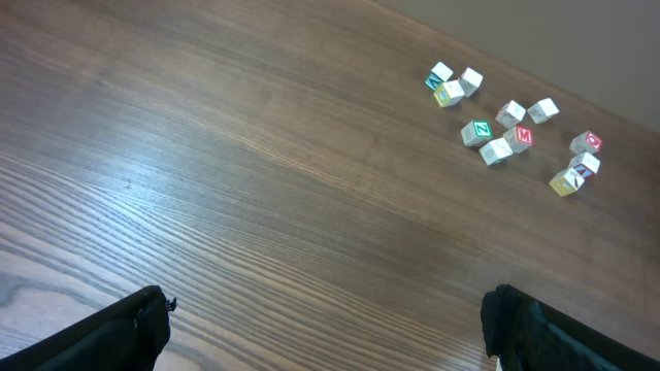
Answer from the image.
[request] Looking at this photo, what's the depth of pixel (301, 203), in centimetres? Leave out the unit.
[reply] 43.3
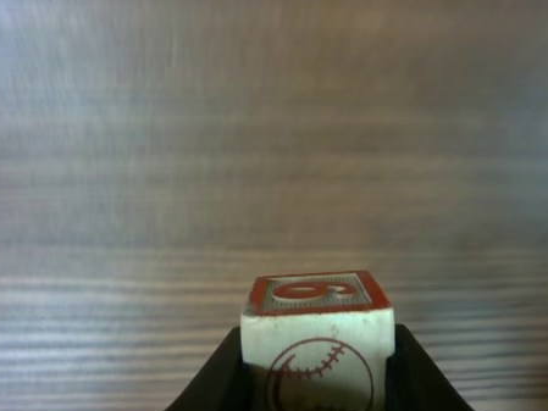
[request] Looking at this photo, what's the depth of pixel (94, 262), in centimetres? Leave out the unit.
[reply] 19.6
